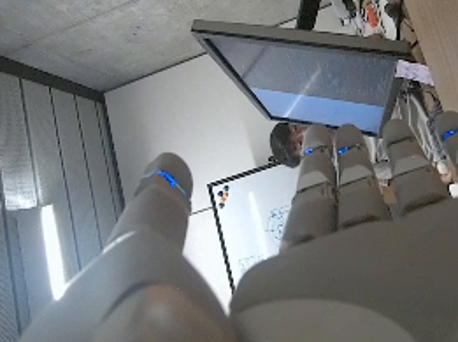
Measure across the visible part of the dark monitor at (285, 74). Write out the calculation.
Real size: about 36.1 cm
Endpoints: (222, 66), (398, 89)
Apparent size = sqrt((398 - 222)^2 + (89 - 66)^2) = 177 px
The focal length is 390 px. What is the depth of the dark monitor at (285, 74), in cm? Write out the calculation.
Distance from the camera = focal length * real size / apparent size = 390 * 36.1 / 177 = 79.5 cm
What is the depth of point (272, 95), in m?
0.971
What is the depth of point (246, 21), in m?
2.300
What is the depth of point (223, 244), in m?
2.066
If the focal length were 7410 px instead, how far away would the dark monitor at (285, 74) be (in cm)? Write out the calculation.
Distance from the camera = focal length * real size / apparent size = 7410 * 36.1 / 177 = 1511.3 cm
